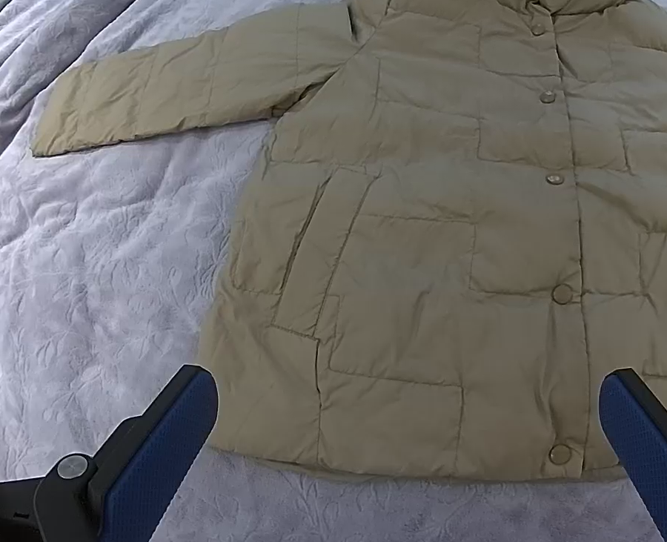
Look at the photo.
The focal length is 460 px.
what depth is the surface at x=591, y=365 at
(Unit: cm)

That's 30.1 centimeters.

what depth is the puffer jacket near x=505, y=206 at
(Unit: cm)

That's 36.2 centimeters.

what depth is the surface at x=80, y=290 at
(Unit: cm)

That's 43.8 centimeters.

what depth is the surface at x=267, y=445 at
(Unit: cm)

That's 33.0 centimeters.

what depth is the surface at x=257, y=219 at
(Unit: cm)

That's 39.5 centimeters.

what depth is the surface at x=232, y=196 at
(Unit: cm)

That's 43.2 centimeters.

